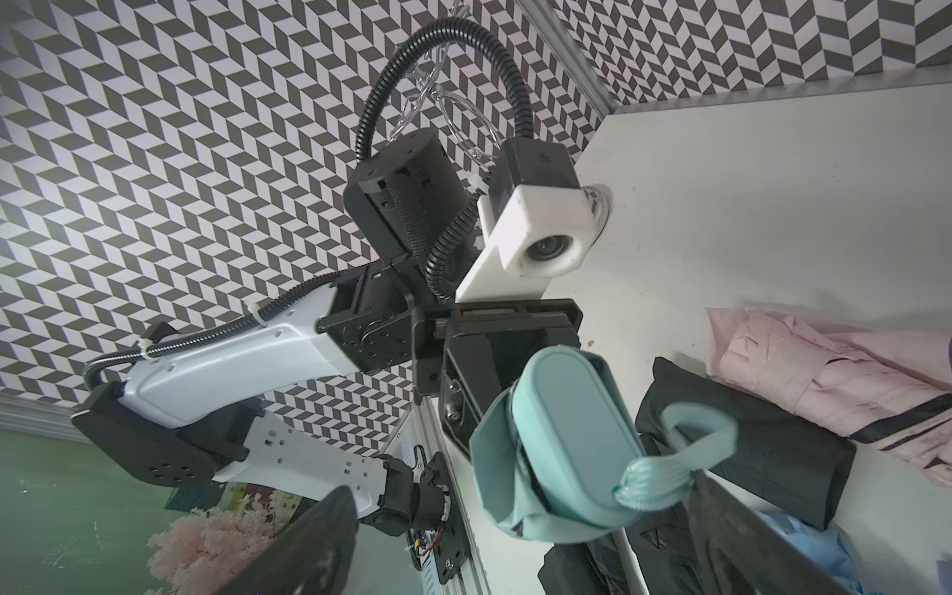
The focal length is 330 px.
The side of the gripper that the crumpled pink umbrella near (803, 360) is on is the right.
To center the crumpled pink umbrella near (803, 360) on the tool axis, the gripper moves 0.244 m right and 0.065 m down.
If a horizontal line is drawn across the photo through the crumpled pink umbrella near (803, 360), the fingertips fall below it.
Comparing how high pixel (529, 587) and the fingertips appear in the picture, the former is lower.
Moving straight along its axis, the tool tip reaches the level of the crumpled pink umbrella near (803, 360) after 0.160 m.
